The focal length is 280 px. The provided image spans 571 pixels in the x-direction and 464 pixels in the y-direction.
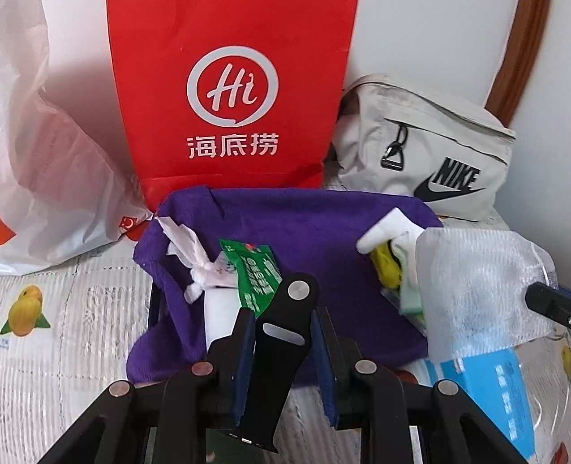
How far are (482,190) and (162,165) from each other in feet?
1.517

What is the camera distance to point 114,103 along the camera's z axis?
11.17 inches

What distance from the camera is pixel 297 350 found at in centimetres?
11.5

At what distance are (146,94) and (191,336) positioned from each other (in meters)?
0.225

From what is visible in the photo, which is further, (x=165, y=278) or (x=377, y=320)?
(x=377, y=320)

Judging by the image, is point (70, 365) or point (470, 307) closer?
point (470, 307)

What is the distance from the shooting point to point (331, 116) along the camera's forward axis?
10.86 inches

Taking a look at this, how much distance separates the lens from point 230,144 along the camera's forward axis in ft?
0.907

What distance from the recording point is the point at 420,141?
323mm

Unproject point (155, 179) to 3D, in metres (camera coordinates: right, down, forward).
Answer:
(-0.150, -0.062, 0.290)

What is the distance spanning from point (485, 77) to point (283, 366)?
0.693 metres

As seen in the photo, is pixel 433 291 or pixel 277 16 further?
pixel 277 16

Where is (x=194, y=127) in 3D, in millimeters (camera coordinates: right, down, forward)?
(-91, -105, 251)

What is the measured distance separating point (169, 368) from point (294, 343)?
0.408ft

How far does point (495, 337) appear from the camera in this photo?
0.124 meters

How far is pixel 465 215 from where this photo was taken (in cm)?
39.4

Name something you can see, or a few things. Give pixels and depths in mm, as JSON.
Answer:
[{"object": "grey Nike pouch", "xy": [435, 150], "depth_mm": 326}, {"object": "blue tissue pack", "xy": [497, 387], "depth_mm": 161}, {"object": "green packet", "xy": [255, 275], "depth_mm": 231}, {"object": "white glove", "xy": [394, 235], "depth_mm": 261}, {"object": "fruit-print tablecloth", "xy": [54, 338], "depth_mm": 191}, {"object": "white sponge block", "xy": [220, 315], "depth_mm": 198}]

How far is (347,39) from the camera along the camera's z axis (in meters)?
0.215
